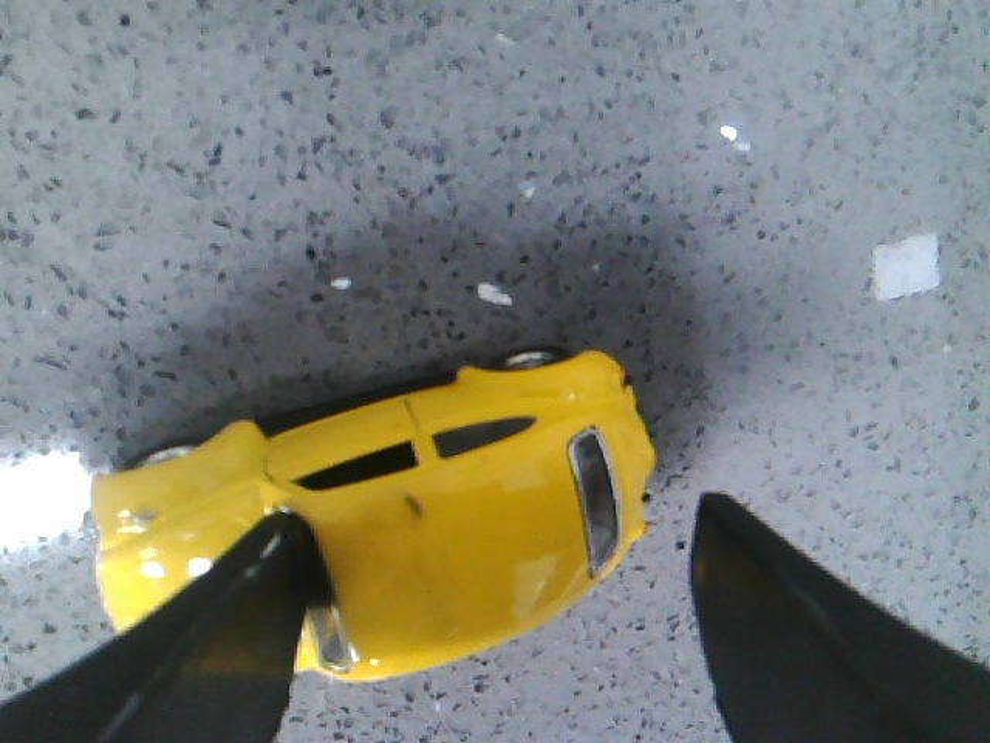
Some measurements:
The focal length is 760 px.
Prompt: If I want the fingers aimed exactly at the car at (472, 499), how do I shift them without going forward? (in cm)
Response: 0.6 cm left, then 1.0 cm up.

